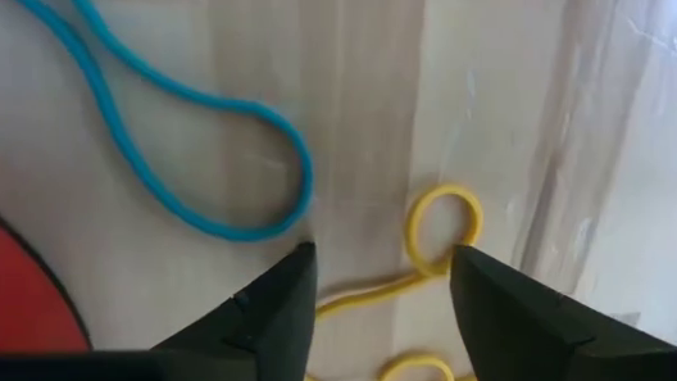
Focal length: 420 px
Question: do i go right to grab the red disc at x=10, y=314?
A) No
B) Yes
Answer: A) No

